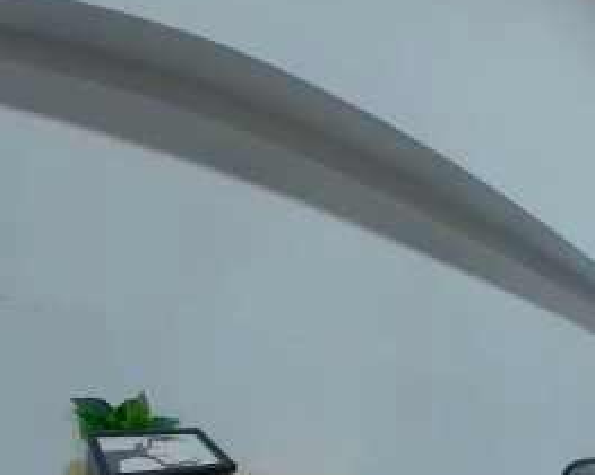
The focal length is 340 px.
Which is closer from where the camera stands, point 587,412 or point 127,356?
point 127,356

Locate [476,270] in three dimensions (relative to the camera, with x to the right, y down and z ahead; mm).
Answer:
(475, 74, 840)

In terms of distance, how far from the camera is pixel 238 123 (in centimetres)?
77.3

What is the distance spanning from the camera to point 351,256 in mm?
778

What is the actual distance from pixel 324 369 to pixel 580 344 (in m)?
0.977

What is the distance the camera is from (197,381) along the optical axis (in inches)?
26.88

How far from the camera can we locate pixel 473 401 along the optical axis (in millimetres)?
781

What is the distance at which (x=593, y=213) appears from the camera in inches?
31.59

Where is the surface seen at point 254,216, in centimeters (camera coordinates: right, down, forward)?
(-8.8, -4.4, 75.3)

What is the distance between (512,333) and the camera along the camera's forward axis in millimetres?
839

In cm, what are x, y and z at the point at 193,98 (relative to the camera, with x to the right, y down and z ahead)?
(-22.5, -29.0, 76.3)

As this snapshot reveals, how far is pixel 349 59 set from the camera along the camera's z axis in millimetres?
668

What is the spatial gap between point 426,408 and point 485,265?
434 mm

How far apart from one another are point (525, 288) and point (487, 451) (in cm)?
53.6

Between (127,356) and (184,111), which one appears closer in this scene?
(127,356)

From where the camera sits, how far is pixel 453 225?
843mm

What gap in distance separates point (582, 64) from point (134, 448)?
5.249 ft

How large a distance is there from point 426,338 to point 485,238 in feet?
1.111

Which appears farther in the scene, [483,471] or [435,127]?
[483,471]

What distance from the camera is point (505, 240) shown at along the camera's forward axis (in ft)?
2.874

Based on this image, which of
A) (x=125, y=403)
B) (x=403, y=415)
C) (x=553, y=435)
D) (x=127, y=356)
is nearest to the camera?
(x=125, y=403)

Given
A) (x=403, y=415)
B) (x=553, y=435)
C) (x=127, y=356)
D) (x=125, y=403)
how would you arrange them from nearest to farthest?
(x=125, y=403)
(x=127, y=356)
(x=403, y=415)
(x=553, y=435)

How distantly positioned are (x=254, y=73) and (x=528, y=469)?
1.365m
